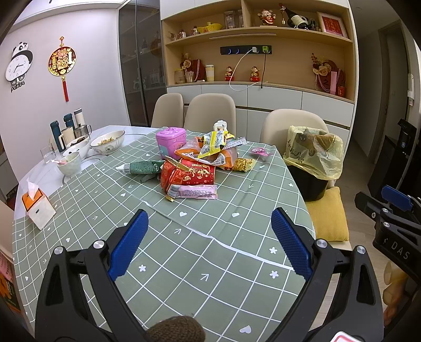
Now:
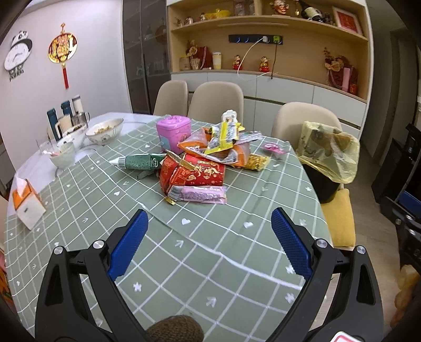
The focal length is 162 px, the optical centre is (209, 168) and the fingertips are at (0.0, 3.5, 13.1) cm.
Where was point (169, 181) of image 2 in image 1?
[168, 181]
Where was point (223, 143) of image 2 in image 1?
[212, 148]
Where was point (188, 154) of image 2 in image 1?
[183, 159]
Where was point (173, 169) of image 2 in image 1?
[171, 170]
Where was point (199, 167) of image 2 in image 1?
[193, 169]
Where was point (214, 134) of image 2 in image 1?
[206, 142]
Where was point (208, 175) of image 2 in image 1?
[201, 175]
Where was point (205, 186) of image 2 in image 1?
[199, 185]
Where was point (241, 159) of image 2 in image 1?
[229, 161]
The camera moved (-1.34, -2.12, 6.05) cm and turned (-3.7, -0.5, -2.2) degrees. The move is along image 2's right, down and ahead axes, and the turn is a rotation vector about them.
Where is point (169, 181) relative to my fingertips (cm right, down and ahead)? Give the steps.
Same point in image 1: (168, 181)
Lens distortion: small
Without the rotation = (168, 181) rotated by (3.7, 0.5, 2.2) degrees = (169, 169)
Parallax in y = 169 - 181 = -12 px
Pixels from centre = 169 - 168 = 1 px
Depth = (focal length * move down - pixels from centre * move ahead) / parallax = (162 * (-2.12) - 1 * 6.05) / (-12) = (-343.44 - 6.05) / (-12) = -349.49 / (-12) = 29.1 cm
Right of the camera = (x - centre x) * depth / focal length = (169 - 209) * 29.1 / 162 = -7.2 cm
Down from the camera = (y - centre y) * depth / focal length = (181 - 168) * 29.1 / 162 = 2.3 cm
Offset = (right, down, depth) - fingertips = (-7.2, 2.3, 29.1) - (0.0, 3.5, 13.1) = (-7.2, -1.2, 16.0) cm
Between the fingers? no
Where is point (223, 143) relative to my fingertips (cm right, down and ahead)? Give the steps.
Same point in image 1: (212, 148)
Lens distortion: small
Without the rotation = (212, 148) rotated by (3.7, 0.5, 2.2) degrees = (214, 137)
Parallax in x = 214 - 223 = -9 px, too small to triangulate
Depth by eye: about 31.3 cm
Right of the camera: about 2.9 cm
Down from the camera: about -4.8 cm
Offset = (right, down, depth) - fingertips = (2.9, -4.8, 31.3) - (0.0, 3.5, 13.1) = (2.9, -8.3, 18.2) cm
Between the fingers? no
